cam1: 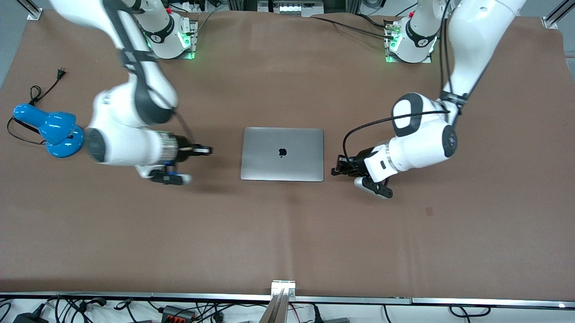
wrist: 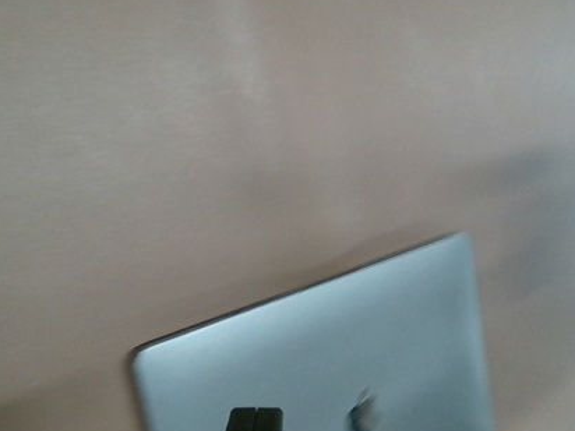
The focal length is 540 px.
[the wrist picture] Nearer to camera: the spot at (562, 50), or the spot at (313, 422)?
Should be the spot at (313, 422).
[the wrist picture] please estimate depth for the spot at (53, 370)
Around 284 millimeters.
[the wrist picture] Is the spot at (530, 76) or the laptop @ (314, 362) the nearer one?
It's the laptop @ (314, 362).
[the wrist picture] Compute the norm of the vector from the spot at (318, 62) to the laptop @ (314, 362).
Around 215 millimeters.
